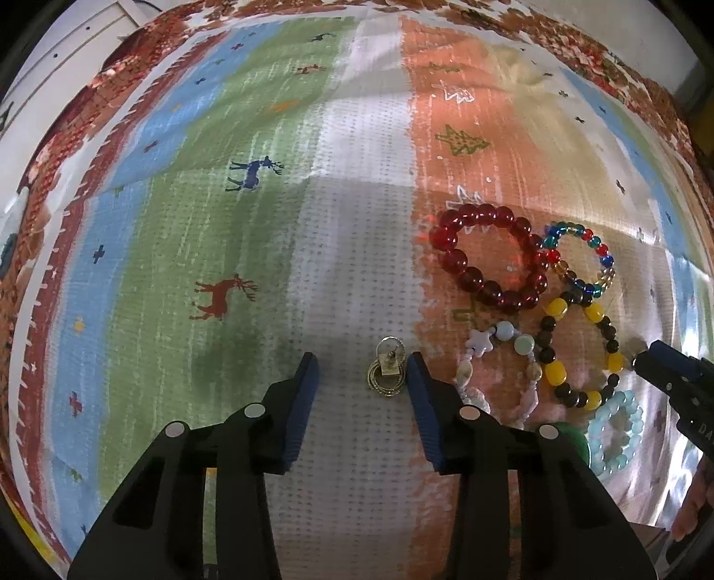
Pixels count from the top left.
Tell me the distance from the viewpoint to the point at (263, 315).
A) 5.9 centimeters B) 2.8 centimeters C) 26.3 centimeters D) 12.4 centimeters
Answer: D)
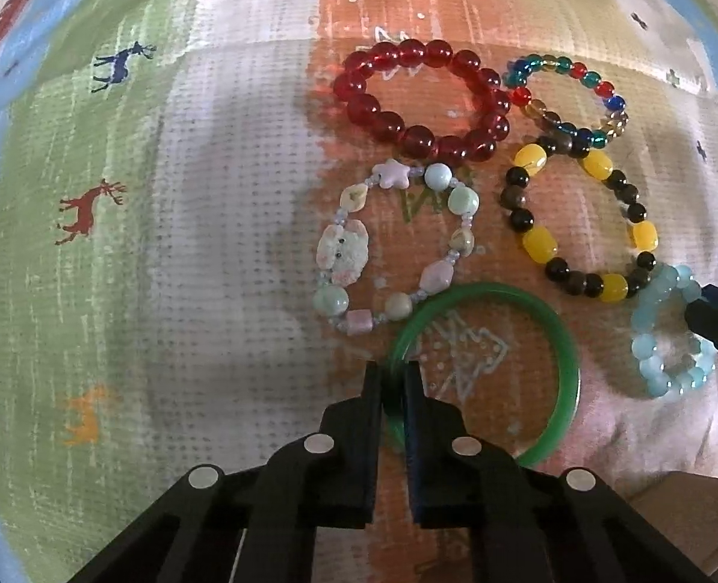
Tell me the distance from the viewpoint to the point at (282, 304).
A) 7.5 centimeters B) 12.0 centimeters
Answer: B)
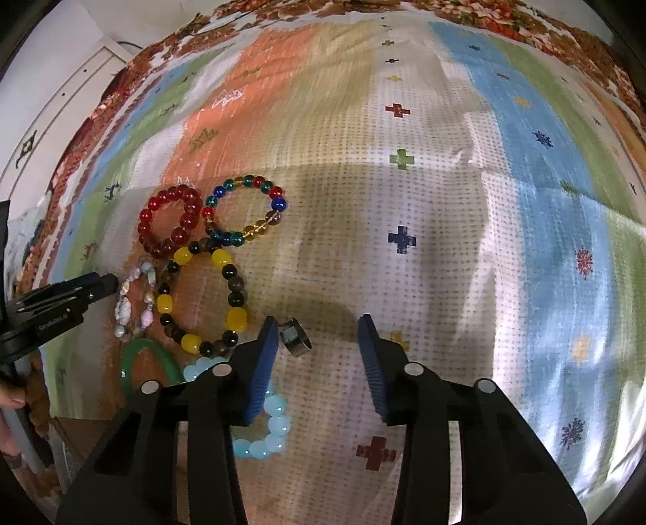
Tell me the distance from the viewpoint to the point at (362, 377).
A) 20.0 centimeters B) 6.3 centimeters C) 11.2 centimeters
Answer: C)
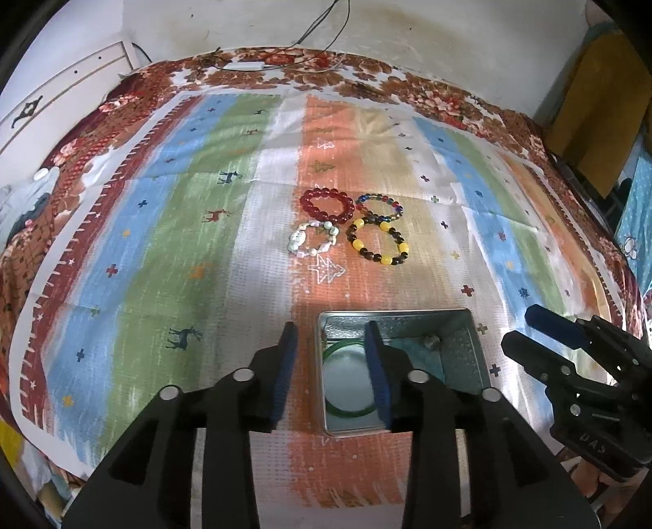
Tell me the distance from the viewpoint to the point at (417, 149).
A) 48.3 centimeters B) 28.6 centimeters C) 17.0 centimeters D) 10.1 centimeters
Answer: A)
